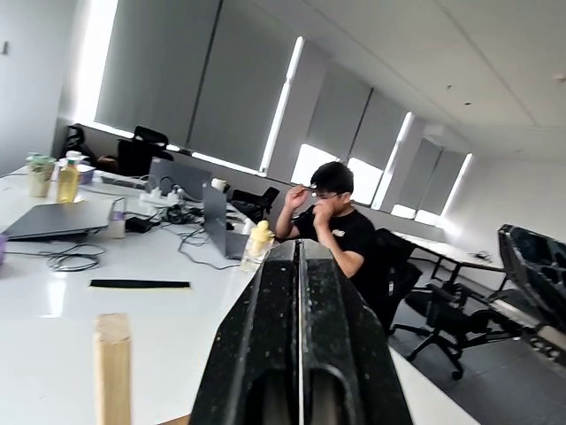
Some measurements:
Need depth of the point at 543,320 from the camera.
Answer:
6.7 in.
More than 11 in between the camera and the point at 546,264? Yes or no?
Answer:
No.
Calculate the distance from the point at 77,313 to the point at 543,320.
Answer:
26.1 in.
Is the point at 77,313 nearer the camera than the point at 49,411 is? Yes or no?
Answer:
No.
